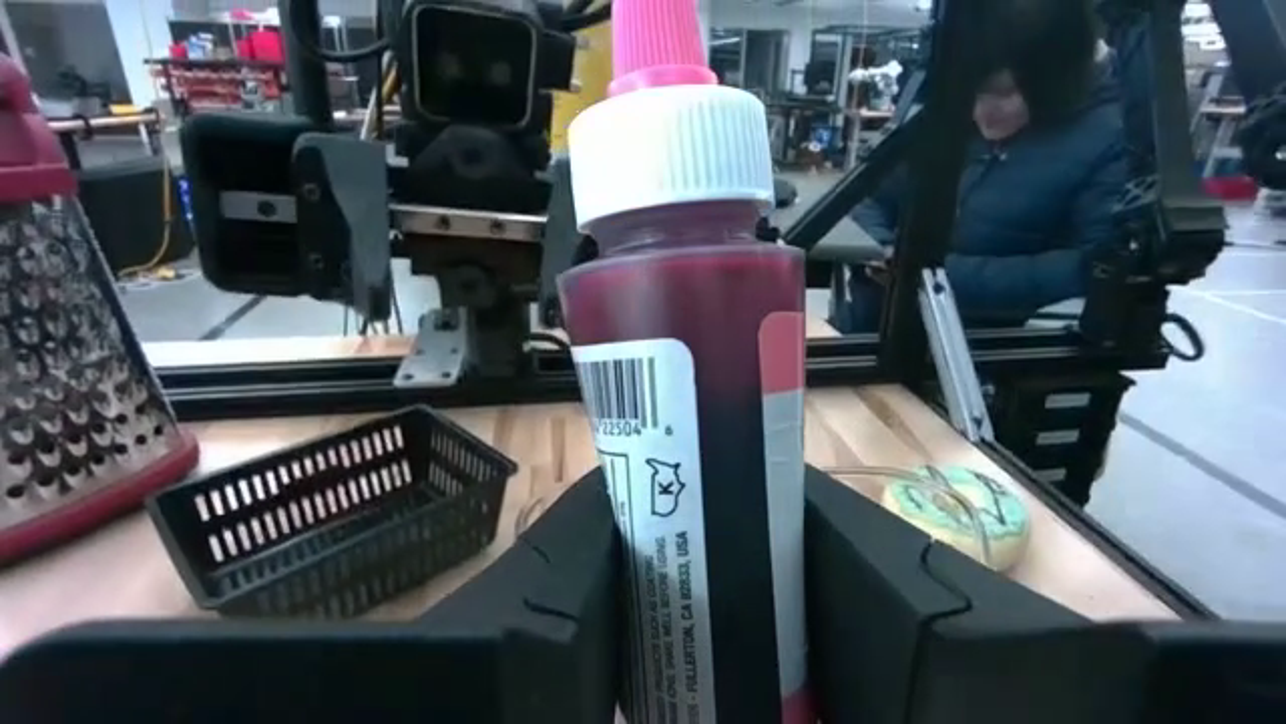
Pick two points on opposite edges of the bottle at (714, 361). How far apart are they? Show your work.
Real size ≈ 2.7 cm
Endpoints: (577, 364), (802, 360)
Size in the image = √((802 - 577)² + (364 - 360)²) = 225 px
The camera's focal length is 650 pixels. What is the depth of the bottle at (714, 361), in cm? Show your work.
Depth = focal length × real size / size in the image = 650 × 2.7 / 225 = 7.8 cm
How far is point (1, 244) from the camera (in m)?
0.329
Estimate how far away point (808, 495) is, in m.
0.089
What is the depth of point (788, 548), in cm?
7.8
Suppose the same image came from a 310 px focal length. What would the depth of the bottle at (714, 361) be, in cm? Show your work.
Depth = focal length × real size / size in the image = 310 × 2.7 / 225 = 3.7 cm
